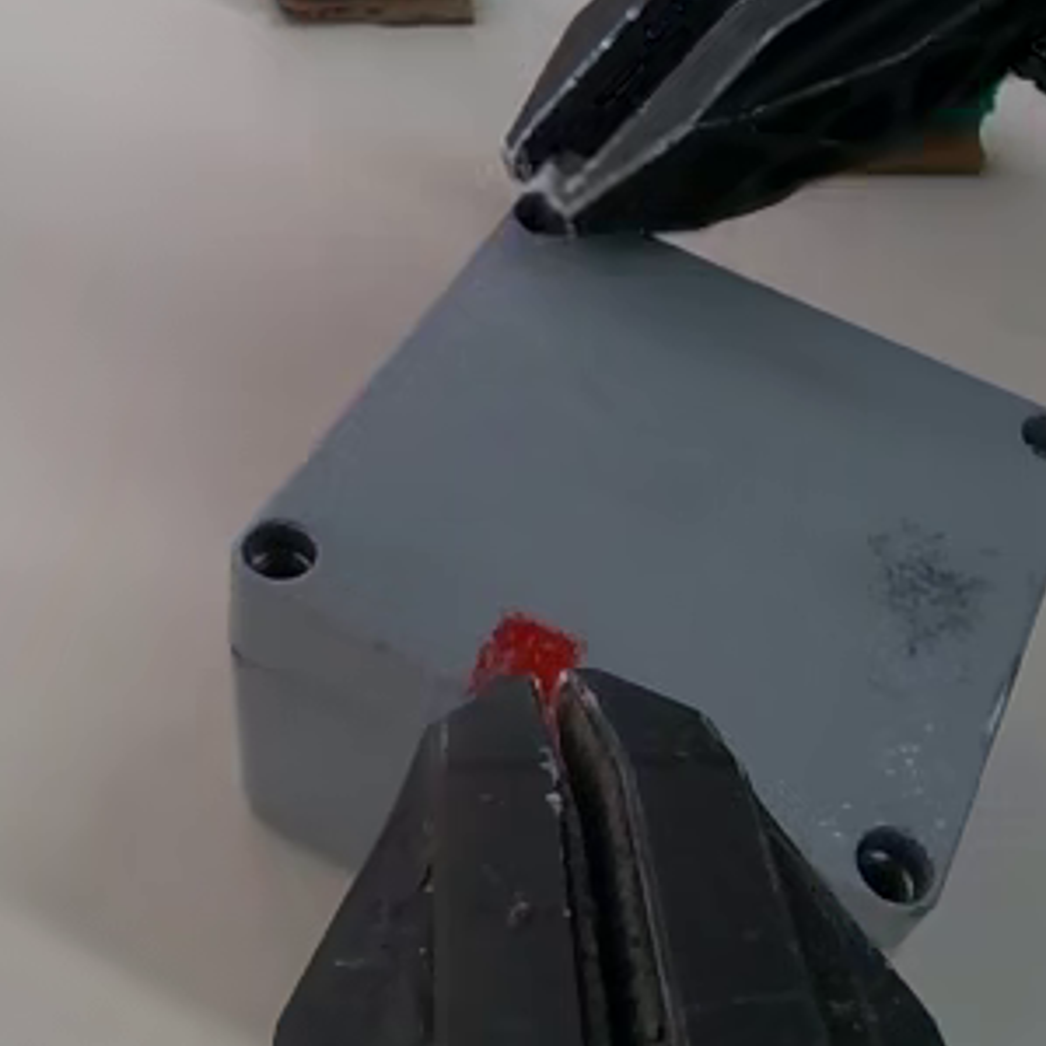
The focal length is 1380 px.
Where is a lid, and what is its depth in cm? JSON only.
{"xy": [697, 526], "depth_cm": 14.3}
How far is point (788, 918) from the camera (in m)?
0.07
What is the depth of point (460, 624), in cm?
13.7
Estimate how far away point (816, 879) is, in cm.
7.1
